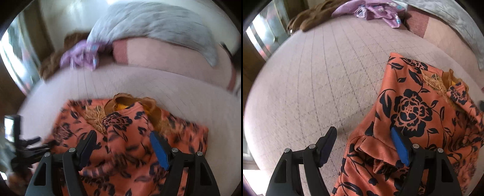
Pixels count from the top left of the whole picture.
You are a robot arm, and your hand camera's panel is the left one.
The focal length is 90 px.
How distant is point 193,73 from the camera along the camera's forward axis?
1.035 feet

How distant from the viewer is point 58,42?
0.698 m

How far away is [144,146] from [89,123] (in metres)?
0.154

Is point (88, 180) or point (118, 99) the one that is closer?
point (88, 180)

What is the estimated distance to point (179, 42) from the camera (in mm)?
246

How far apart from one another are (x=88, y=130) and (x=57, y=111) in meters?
0.179

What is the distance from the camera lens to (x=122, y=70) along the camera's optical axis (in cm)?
39.5

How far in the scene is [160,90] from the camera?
0.295 metres

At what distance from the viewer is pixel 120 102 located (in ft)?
0.824

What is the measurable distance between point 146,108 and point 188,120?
0.130m

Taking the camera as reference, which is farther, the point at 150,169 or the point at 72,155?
the point at 150,169

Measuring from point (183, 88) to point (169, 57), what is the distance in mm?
152

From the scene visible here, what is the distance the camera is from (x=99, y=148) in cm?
18.2

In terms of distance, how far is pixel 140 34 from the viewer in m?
0.291

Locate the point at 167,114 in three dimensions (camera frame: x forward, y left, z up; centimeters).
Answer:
(21.9, -11.7, -2.1)

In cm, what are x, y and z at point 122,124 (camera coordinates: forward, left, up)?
(19.1, 0.0, -3.8)

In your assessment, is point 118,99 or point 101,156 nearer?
point 101,156
